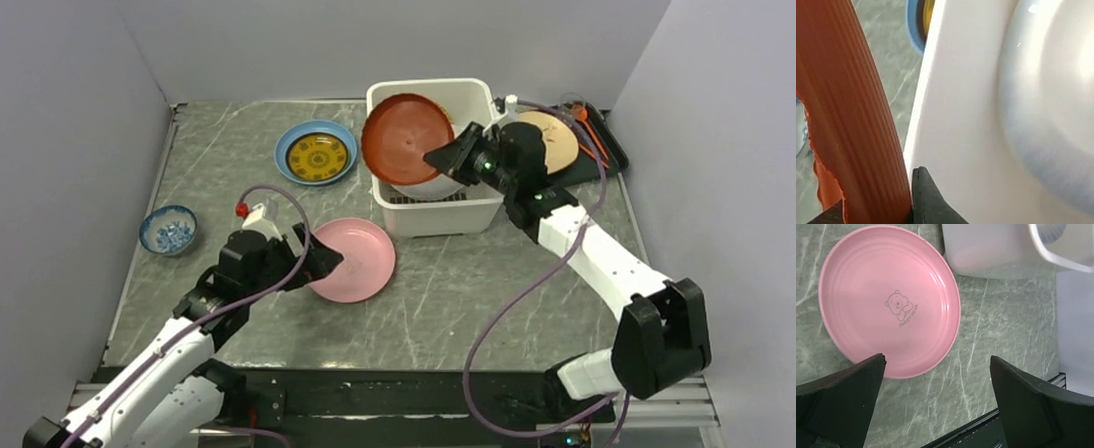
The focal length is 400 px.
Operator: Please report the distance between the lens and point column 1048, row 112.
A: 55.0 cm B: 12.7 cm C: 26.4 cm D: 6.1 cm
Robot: C
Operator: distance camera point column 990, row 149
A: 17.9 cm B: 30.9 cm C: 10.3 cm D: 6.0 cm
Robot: B
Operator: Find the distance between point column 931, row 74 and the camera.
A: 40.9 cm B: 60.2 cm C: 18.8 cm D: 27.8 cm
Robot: D
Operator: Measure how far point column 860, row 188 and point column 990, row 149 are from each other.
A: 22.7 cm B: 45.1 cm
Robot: A
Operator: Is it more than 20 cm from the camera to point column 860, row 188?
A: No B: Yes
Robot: A
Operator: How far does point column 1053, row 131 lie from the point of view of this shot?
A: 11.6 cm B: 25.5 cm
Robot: B
